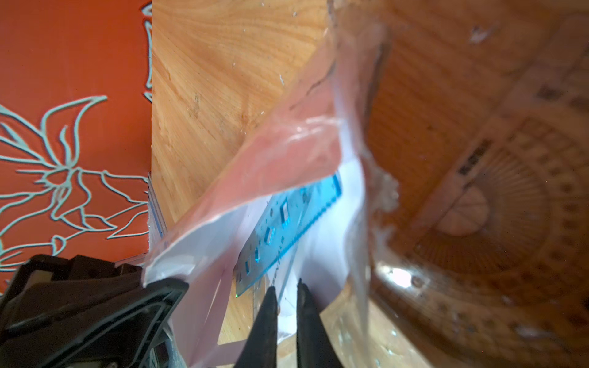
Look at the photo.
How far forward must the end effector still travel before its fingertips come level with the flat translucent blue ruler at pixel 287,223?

About 22 millimetres, forward only.

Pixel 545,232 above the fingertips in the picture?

Yep.

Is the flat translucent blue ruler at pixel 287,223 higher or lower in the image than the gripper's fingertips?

In the image, the flat translucent blue ruler at pixel 287,223 appears higher than the gripper's fingertips.

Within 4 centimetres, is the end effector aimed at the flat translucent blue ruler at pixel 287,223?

Yep.

